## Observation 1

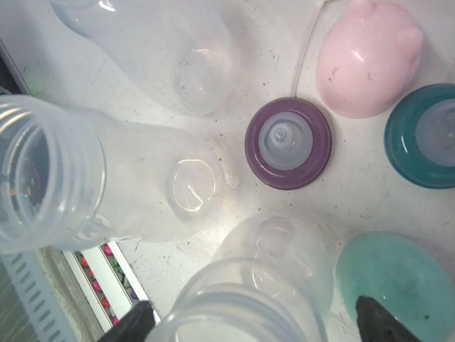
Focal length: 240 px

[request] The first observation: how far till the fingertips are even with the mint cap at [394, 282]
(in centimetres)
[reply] 3
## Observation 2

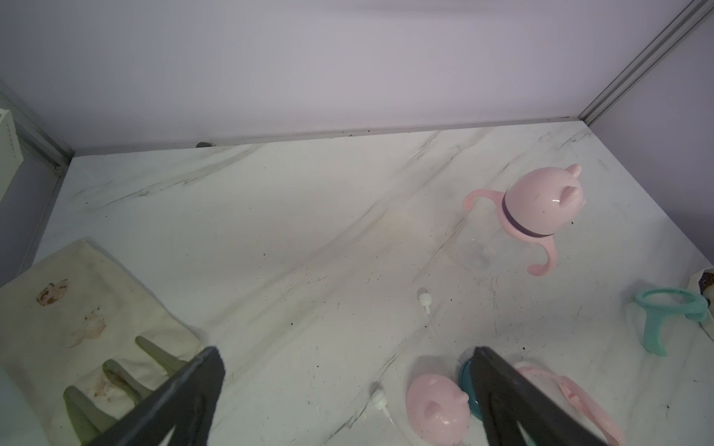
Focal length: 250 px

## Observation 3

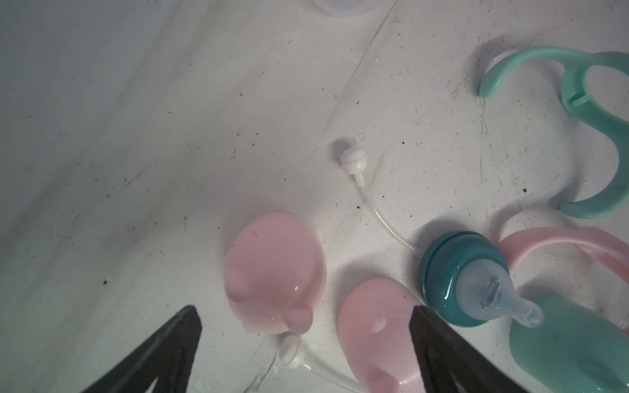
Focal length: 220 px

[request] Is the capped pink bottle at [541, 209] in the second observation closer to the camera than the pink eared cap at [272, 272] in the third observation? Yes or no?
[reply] No
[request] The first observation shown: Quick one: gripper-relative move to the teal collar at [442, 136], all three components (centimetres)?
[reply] 12 to the right / 4 up / 8 forward
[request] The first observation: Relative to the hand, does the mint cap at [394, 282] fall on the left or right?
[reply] right
